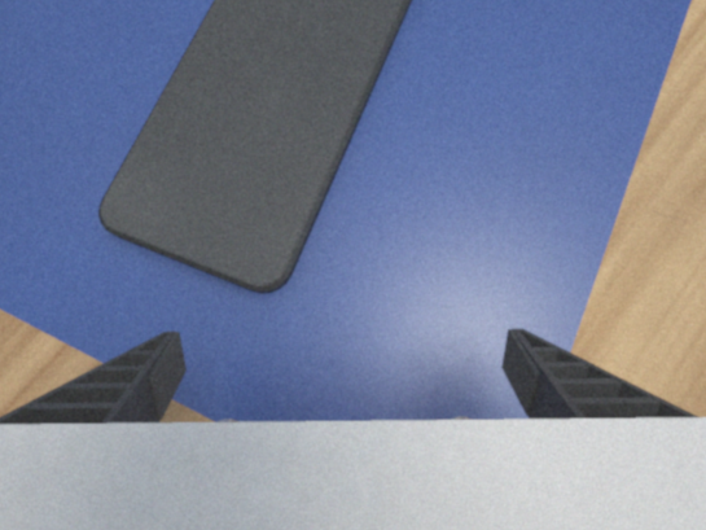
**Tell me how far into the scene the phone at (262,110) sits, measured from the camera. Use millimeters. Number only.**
169

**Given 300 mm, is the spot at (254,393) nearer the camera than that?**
yes

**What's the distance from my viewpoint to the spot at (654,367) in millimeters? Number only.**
153

